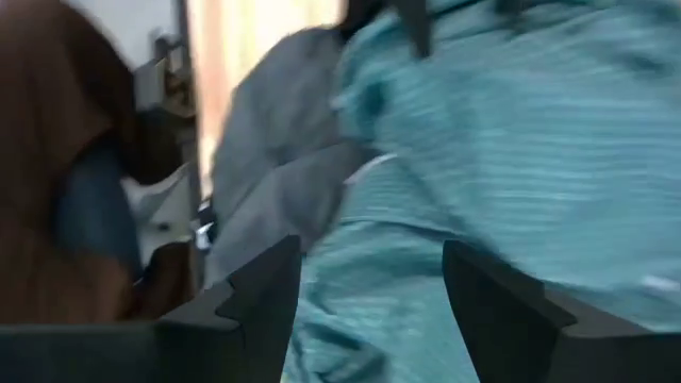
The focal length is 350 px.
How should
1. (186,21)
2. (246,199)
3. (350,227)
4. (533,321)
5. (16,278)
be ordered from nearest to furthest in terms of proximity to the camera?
1. (533,321)
2. (350,227)
3. (246,199)
4. (186,21)
5. (16,278)

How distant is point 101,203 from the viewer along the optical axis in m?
0.677

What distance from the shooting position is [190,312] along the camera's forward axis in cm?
6.0

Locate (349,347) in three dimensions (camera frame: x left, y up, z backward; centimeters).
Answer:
(-0.5, -9.6, -21.5)

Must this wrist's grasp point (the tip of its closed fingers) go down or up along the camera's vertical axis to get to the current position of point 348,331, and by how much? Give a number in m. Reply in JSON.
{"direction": "down", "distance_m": 0.064}

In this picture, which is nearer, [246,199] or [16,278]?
[246,199]

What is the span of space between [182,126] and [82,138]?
0.420m

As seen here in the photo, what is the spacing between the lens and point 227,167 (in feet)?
0.966

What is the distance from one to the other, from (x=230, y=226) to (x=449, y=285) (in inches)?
8.95

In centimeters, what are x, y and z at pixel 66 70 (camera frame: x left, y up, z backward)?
(46.9, 20.9, -58.0)

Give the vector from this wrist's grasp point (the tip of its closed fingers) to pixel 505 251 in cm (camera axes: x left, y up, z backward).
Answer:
(-7.7, -1.2, -7.3)

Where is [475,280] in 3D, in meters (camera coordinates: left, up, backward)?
(-0.033, -0.021, -0.085)

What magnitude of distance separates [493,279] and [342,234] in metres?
0.138

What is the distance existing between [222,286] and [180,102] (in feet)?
1.015

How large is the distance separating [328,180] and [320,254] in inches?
3.61

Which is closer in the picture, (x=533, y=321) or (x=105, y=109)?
(x=533, y=321)

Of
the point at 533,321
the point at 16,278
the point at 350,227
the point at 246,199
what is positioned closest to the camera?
the point at 533,321

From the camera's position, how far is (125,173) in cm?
78.3

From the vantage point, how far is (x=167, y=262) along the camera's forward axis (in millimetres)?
768

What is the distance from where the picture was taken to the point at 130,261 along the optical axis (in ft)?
2.212

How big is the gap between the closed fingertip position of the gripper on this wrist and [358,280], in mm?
102

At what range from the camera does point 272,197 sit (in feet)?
0.927

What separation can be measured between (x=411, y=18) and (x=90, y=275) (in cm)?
69.6

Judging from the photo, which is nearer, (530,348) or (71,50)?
(530,348)

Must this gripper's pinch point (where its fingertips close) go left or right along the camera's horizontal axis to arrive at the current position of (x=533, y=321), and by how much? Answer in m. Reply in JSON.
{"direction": "right", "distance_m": 0.026}

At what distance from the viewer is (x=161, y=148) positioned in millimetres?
819

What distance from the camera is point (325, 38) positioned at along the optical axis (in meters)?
0.293
